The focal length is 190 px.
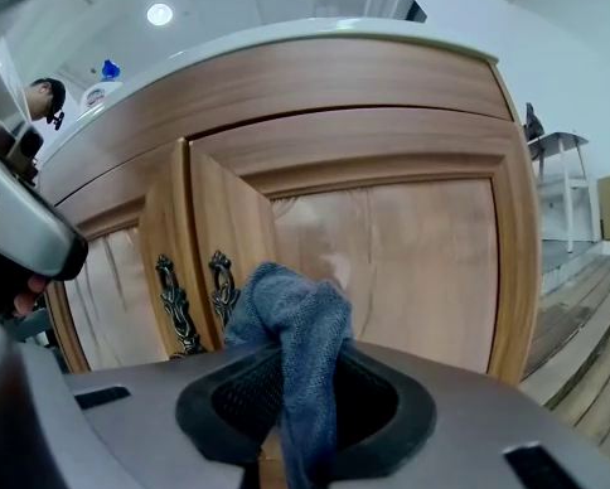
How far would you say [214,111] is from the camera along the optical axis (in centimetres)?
11.2

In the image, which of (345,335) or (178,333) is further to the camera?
(178,333)

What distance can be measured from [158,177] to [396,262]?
174mm

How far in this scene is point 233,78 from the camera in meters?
0.110

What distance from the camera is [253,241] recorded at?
0.374ft

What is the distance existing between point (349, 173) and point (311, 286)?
0.071m

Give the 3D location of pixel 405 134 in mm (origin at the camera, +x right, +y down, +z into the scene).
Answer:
(65, -73, 106)

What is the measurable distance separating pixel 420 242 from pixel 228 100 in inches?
6.46

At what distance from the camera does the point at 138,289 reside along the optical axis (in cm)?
12.7

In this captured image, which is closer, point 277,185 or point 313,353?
point 313,353

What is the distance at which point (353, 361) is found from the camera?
0.072 m

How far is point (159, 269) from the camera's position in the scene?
11.4cm

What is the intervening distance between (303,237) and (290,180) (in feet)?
0.116

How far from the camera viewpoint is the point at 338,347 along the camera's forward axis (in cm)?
7.4

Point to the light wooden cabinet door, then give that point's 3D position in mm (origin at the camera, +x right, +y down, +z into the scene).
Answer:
(412, 257), at (71, 9, 115)

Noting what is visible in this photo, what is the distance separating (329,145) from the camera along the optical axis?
109mm

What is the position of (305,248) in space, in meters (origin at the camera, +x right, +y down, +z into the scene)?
(0.000, 0.003, 0.117)
